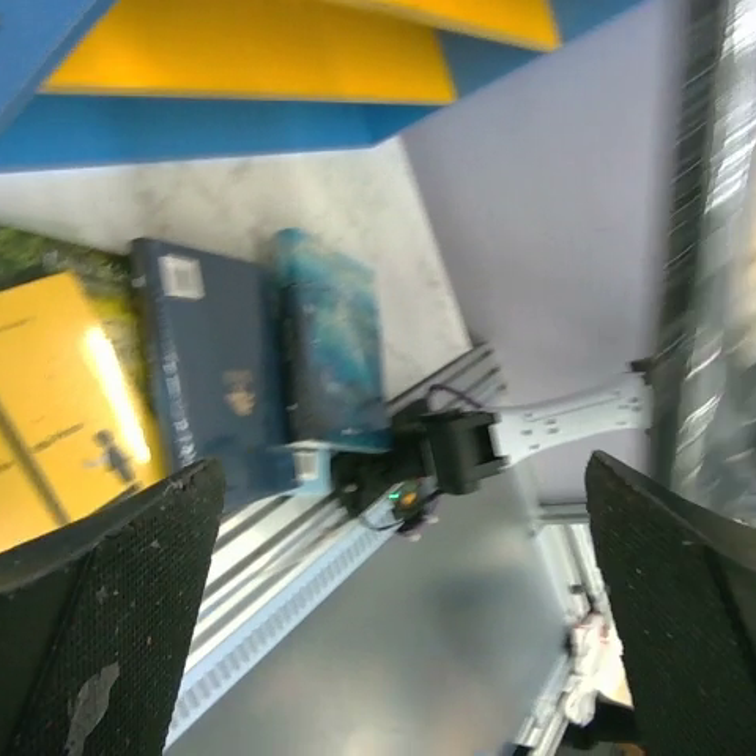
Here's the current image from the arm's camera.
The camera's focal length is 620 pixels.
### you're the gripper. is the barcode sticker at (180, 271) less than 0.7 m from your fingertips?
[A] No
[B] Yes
[B]

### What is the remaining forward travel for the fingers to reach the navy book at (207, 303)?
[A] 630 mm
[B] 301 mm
[B]

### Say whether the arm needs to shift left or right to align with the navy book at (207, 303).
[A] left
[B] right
[A]

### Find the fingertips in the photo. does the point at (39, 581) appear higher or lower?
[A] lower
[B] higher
[A]

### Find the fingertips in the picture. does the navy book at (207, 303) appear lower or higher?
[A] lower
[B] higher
[B]

